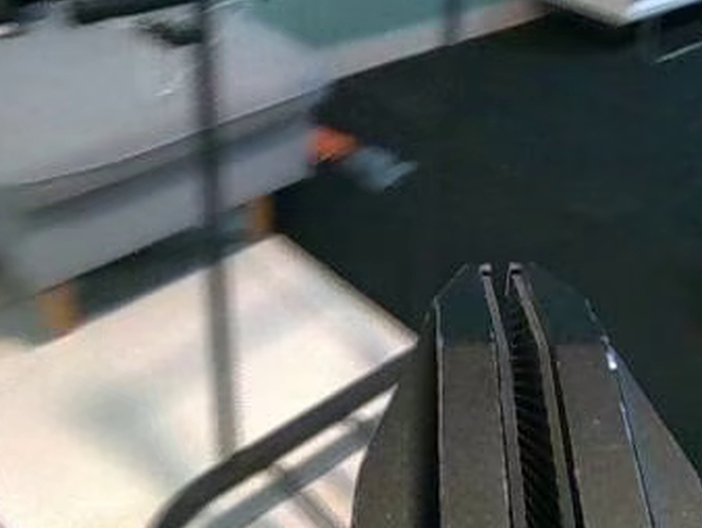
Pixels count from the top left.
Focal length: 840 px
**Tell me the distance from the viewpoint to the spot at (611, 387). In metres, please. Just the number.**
0.08

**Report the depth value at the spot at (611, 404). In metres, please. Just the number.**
0.08

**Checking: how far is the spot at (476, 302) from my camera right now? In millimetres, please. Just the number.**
95

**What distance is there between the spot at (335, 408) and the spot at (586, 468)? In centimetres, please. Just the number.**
87

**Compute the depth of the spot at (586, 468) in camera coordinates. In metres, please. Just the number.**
0.07

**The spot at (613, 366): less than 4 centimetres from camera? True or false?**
False.

